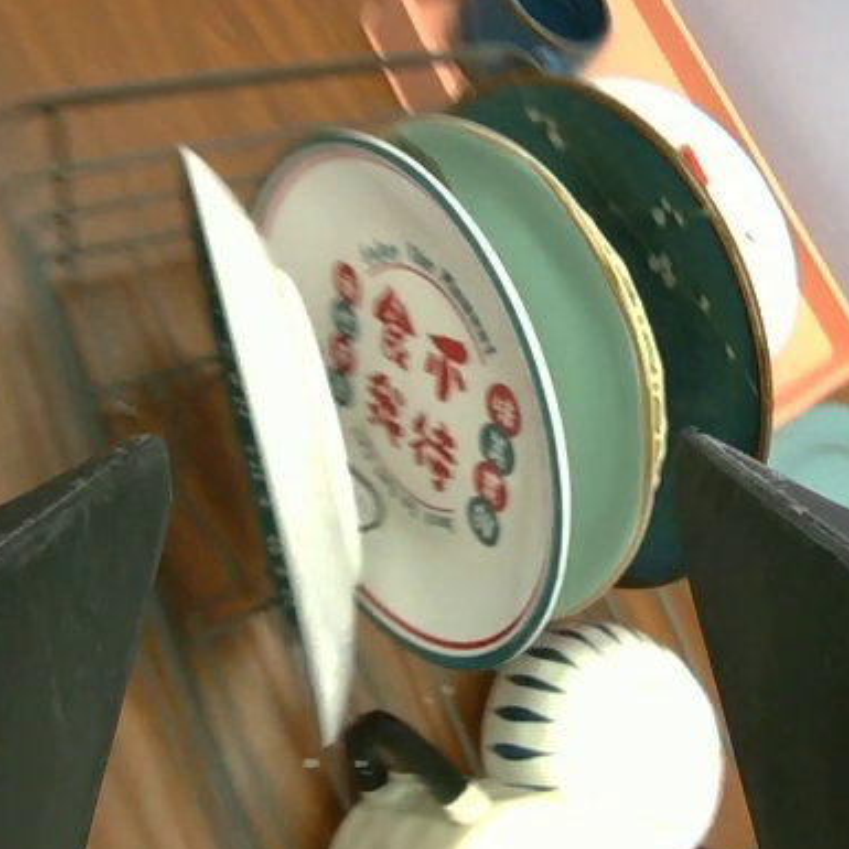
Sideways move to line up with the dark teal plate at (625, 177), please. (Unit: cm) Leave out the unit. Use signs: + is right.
7.2

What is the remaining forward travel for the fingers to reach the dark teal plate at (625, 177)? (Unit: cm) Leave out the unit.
16.2

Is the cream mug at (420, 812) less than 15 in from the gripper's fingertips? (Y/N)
Y

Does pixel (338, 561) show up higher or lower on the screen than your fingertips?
lower

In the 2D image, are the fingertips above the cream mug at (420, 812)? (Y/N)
Y

